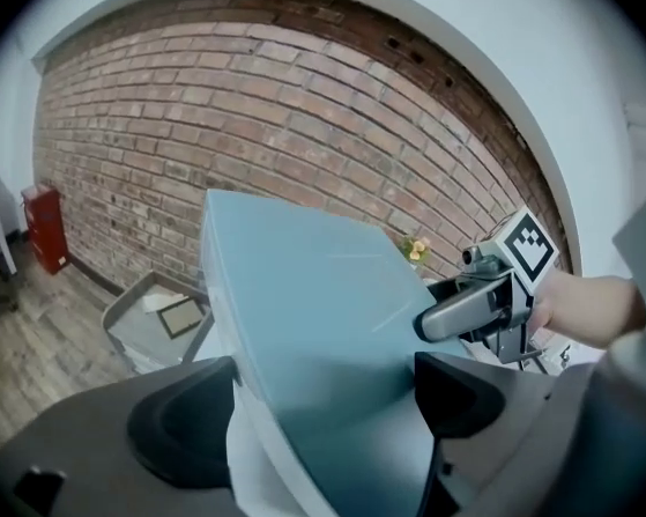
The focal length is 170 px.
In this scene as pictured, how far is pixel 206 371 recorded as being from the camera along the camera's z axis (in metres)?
0.056

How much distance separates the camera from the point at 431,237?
550mm

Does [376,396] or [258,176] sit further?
[258,176]

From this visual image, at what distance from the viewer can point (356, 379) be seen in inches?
2.76

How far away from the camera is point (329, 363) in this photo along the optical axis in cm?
8.2

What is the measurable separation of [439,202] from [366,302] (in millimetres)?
567

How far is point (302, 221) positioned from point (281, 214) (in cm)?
1.5

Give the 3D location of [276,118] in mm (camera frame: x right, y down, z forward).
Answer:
(-125, -381, 401)

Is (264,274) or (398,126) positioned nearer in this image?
(264,274)

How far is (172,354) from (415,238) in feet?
2.779

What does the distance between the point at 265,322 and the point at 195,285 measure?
757mm

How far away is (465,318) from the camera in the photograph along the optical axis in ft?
0.397

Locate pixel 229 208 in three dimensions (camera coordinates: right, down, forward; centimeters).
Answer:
(-5.9, -3.2, 10.3)

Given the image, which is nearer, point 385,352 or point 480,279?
point 385,352

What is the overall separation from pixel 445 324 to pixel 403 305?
0.046 metres

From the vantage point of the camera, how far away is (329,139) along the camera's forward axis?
429mm

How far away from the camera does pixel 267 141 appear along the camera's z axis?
1.404 feet

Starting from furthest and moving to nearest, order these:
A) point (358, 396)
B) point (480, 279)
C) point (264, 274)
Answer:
1. point (480, 279)
2. point (264, 274)
3. point (358, 396)

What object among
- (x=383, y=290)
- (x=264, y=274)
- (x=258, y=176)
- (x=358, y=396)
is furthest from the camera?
(x=258, y=176)

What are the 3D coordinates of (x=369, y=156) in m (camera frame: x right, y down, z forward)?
(0.128, -0.288, 0.449)

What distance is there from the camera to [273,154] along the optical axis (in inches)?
17.50

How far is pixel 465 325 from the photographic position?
4.74 inches

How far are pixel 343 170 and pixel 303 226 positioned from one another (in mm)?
420
